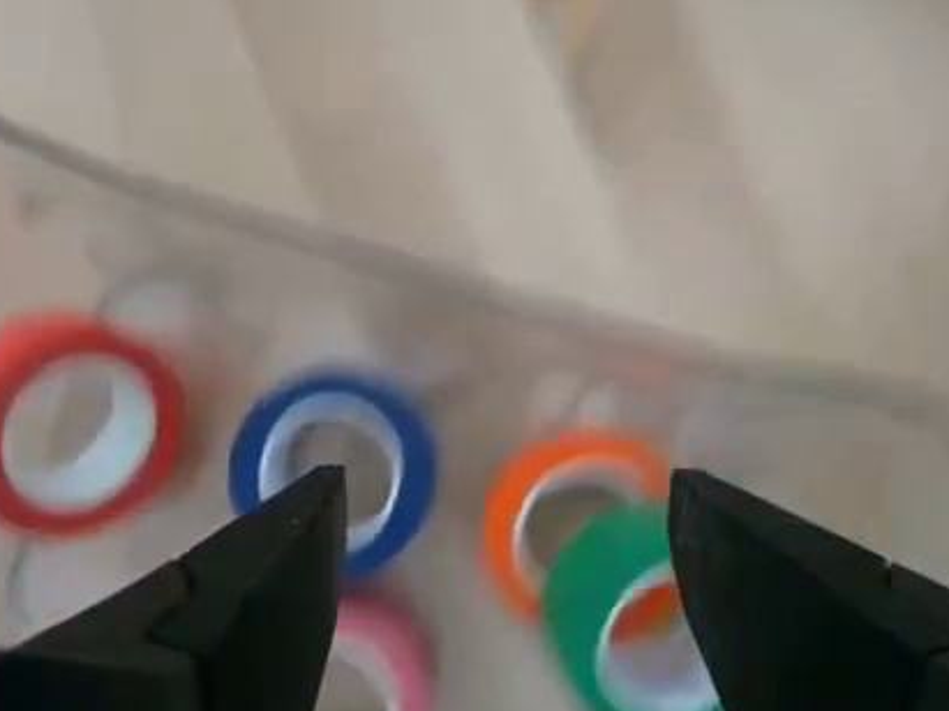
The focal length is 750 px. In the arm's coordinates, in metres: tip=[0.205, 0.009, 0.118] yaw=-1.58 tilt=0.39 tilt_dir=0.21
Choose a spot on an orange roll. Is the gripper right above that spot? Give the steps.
Orange roll: pixel (562, 511)
Going straight down, the gripper lands at: (514, 439)
Gap right in the picture ≈ 0.014 m
Gap up in the picture ≈ -0.020 m
Picture right, in the arm's axes = (cos(yaw), sin(yaw)) = (cos(-1.58), sin(-1.58)) = (-0.009, -1.000)
Picture up, in the arm's axes = (-sin(yaw), cos(yaw)) = (1.000, -0.009)
Move = gap right · picture right + gap up · picture up = 0.014 · (-0.009, -1.000) + (-0.020) · (1.000, -0.009) = (-0.020, -0.014) m
Goal = tip + move = (0.205, 0.009) + (-0.020, -0.014) = (0.185, -0.005) m
Length of the move = √((-0.020)² + (-0.014)²) = 0.024 m
Lined up (within 0.02 m)? 0.024 ≥ 0.02, so no
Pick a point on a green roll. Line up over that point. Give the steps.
Green roll: pixel (633, 615)
Going straight down, the gripper lands at: (514, 439)
Gap right in the picture ≈ 0.030 m
Gap up in the picture ≈ -0.043 m
Picture right, in the arm's axes = (cos(yaw), sin(yaw)) = (cos(-1.58), sin(-1.58)) = (-0.009, -1.000)
Picture up, in the arm's axes = (-sin(yaw), cos(yaw)) = (1.000, -0.009)
Move = gap right · picture right + gap up · picture up = 0.030 · (-0.009, -1.000) + (-0.043) · (1.000, -0.009) = (-0.043, -0.030) m
Goal = tip + move = (0.205, 0.009) + (-0.043, -0.030) = (0.162, -0.021) m
Length of the move = √((-0.043)² + (-0.030)²) = 0.052 m
Lined up before moving (within 0.02 m)? 0.052 ≥ 0.02, so no
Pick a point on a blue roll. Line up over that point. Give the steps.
Blue roll: pixel (407, 451)
Going straight down, the gripper lands at: (514, 439)
Gap right in the picture ≈ -0.031 m
Gap up in the picture ≈ -0.002 m
Picture right, in the arm's axes = (cos(yaw), sin(yaw)) = (cos(-1.58), sin(-1.58)) = (-0.009, -1.000)
Picture up, in the arm's axes = (-sin(yaw), cos(yaw)) = (1.000, -0.009)
Move = gap right · picture right + gap up · picture up = -0.031 · (-0.009, -1.000) + (-0.002) · (1.000, -0.009) = (-0.002, 0.031) m
Goal = tip + move = (0.205, 0.009) + (-0.002, 0.031) = (0.203, 0.040) m
Length of the move = √((-0.002)² + 0.031²) = 0.031 m
Lined up before moving (within 0.02 m)? 0.031 ≥ 0.02, so no
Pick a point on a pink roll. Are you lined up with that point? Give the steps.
Pink roll: pixel (352, 682)
Going straight down, the gripper lands at: (514, 439)
Gap right in the picture ≈ -0.052 m
Gap up in the picture ≈ -0.079 m
Picture right, in the arm's axes = (cos(yaw), sin(yaw)) = (cos(-1.58), sin(-1.58)) = (-0.009, -1.000)
Picture up, in the arm's axes = (-sin(yaw), cos(yaw)) = (1.000, -0.009)
Move = gap right · picture right + gap up · picture up = -0.052 · (-0.009, -1.000) + (-0.079) · (1.000, -0.009) = (-0.079, 0.053) m
Goal = tip + move = (0.205, 0.009) + (-0.079, 0.053) = (0.126, 0.062) m
Length of the move = √((-0.079)² + 0.053²) = 0.095 m
Lined up (within 0.02 m)? 0.095 ≥ 0.02, so no
